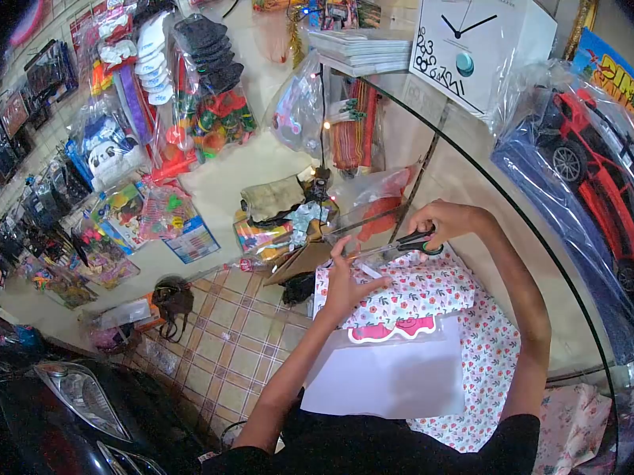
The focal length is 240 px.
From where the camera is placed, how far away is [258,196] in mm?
1135

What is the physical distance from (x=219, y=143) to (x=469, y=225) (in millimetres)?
758

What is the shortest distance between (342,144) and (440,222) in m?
0.379

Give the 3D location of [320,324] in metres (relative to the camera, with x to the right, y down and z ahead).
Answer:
(0.005, 0.146, 0.390)

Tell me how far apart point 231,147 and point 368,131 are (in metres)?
0.544

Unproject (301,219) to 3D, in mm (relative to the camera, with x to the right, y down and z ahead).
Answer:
(-71, -82, 1100)

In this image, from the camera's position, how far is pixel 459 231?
31.4 cm

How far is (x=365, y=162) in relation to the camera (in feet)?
1.776

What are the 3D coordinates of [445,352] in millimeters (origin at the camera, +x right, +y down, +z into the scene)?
(271, 247, 423)

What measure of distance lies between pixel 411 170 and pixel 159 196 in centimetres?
93.6

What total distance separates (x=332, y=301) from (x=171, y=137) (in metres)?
0.629

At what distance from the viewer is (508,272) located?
0.911 ft

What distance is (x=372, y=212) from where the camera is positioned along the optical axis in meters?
0.744

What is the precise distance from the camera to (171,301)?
1.383 meters

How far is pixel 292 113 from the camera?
0.646 meters

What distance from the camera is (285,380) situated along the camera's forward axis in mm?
372

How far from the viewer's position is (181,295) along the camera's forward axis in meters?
1.420

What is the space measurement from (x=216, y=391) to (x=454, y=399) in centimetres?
134.4
